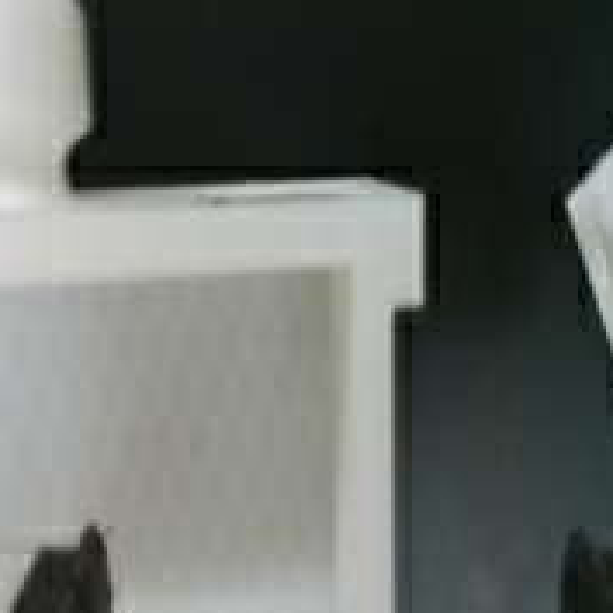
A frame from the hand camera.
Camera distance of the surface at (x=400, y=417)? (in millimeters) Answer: 114
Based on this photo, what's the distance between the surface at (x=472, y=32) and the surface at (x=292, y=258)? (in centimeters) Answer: 6
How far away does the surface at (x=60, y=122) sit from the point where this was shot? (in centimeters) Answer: 8
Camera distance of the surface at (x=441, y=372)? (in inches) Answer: 4
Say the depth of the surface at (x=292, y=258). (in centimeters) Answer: 7
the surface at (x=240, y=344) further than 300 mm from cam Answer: nope
